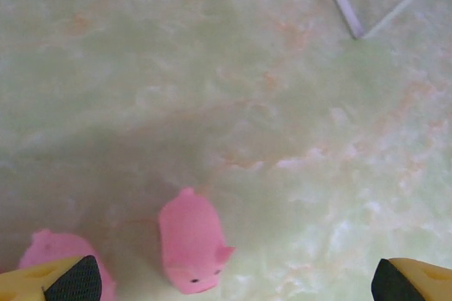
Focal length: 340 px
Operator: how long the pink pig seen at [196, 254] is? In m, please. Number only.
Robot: 0.044
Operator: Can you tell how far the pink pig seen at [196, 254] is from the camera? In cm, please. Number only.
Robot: 15.1
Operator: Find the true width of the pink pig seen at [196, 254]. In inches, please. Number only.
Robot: 1.2
